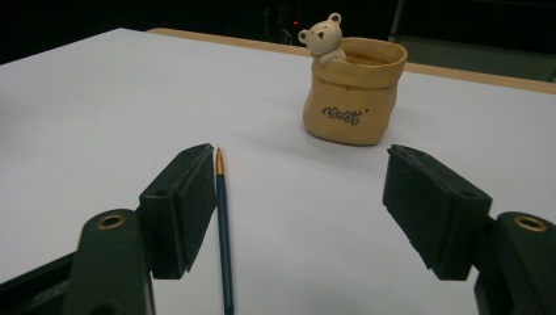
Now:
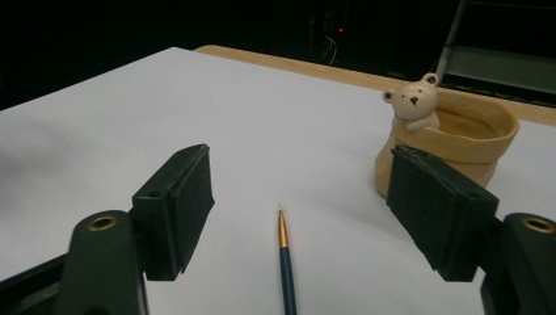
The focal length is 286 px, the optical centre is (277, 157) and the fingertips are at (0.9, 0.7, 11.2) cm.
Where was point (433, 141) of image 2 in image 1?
[340, 71]
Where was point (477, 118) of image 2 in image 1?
[382, 59]
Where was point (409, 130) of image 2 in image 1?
[322, 64]
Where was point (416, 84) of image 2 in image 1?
[323, 23]
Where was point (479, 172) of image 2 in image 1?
[381, 98]
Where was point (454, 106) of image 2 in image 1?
[364, 51]
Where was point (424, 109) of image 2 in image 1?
[330, 42]
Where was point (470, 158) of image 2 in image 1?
[371, 83]
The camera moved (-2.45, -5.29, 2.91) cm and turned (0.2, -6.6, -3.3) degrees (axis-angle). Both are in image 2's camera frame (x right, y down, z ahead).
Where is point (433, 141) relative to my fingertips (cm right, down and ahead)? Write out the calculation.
Match in image 1: (340, 71)
Lens distortion: small
Without the rotation = (340, 71) rotated by (-0.2, 6.6, 3.3) degrees = (381, 74)
Shift in y = 74 − 141 = -67 px
Pixels from centre = 74 − 157 = -83 px
Depth = (focal length × move down − pixels from centre × move ahead) ÷ shift = (286 × (-5.29) − (-83) × 2.91) ÷ (-67) = (-1512.94 − (-241.53)) ÷ (-67) = -1271.41 ÷ (-67) = 19.0 cm
Right of the camera = (x − centre x) × depth ÷ focal length = (433 − 277) × 19.0 ÷ 286 = 10.4 cm
Down from the camera = (y − centre y) × depth ÷ focal length = (141 − 157) × 19.0 ÷ 286 = -1.1 cm
From the fingertips = (right, down, depth) − fingertips = (10.4, -1.1, 19.0) − (0.9, 0.7, 11.2) = (9.5, -1.8, 7.8) cm
Would closing now pinch that exact spot? no
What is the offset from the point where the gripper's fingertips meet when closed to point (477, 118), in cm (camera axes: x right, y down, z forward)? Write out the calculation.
Match in image 1: (382, 59)
Lens distortion: small
Without the rotation = (382, 59) rotated by (-0.2, 6.6, 3.3) degrees = (427, 63)
Shift in y = 63 − 118 = -55 px
Pixels from centre = 63 − 157 = -94 px
Depth = (focal length × move down − pixels from centre × move ahead) ÷ shift = (286 × (-5.29) − (-94) × 2.91) ÷ (-55) = (-1512.94 − (-273.54)) ÷ (-55) = -1239.4 ÷ (-55) = 22.5 cm
Right of the camera ≈ 15.9 cm
Down from the camera ≈ -3.1 cm
From the fingertips = (right, down, depth) − fingertips = (15.9, -3.1, 22.5) − (0.9, 0.7, 11.2) = (15.0, -3.8, 11.3) cm
Would closing now pinch that exact spot? no
